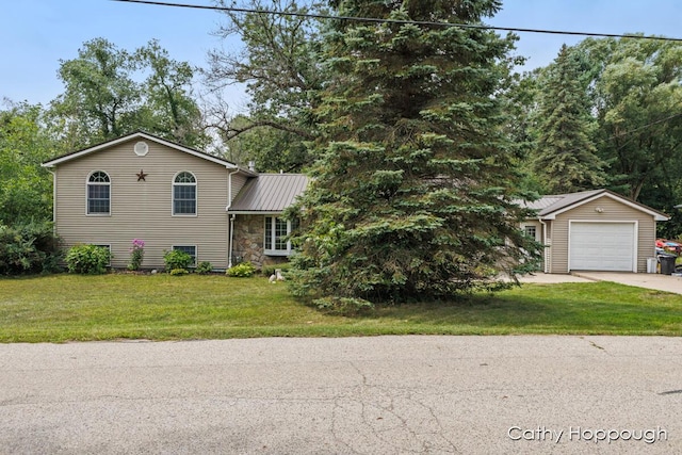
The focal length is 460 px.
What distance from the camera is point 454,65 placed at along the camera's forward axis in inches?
355

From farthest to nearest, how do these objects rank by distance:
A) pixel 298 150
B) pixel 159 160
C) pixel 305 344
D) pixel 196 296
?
pixel 298 150 > pixel 159 160 > pixel 196 296 > pixel 305 344

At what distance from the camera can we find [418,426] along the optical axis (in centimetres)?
346

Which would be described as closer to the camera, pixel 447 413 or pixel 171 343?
pixel 447 413

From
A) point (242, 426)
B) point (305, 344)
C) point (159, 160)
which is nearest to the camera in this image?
point (242, 426)

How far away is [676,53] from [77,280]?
3760 centimetres

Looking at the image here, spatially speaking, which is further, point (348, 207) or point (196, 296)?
point (196, 296)

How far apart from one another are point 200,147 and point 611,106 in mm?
28223

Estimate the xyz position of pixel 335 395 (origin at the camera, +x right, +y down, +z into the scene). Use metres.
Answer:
(-0.05, 1.49, 4.11)

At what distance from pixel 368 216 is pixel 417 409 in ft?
17.2

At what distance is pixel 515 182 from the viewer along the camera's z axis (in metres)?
9.22

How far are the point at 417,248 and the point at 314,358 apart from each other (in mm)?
3967

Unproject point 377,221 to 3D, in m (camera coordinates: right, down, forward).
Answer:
(0.67, -0.12, 8.44)

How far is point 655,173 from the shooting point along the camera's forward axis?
31578 mm

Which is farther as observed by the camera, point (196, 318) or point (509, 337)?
point (196, 318)

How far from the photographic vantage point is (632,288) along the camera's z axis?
1310 centimetres

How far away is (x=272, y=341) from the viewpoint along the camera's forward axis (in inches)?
242

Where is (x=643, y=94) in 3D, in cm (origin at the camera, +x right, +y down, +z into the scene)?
(1952, -860, 2998)

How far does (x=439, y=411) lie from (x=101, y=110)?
34.1 meters

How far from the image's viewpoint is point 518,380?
4.52 m

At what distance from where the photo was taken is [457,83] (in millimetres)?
9297

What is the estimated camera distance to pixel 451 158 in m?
8.62

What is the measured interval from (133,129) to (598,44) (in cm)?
3467
